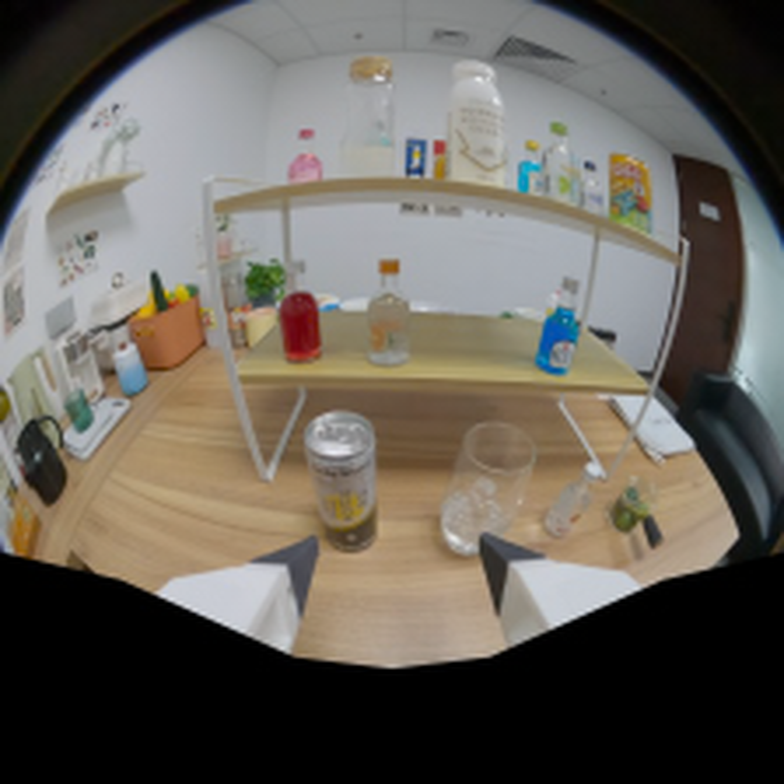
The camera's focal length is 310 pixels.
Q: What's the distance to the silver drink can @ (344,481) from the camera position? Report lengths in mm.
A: 221
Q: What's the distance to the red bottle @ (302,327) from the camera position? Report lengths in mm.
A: 272
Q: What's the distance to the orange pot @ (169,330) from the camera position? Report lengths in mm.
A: 570
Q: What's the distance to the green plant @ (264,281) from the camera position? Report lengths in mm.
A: 1291
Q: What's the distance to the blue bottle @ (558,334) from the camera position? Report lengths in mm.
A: 263
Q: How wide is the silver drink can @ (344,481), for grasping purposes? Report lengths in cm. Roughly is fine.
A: 5
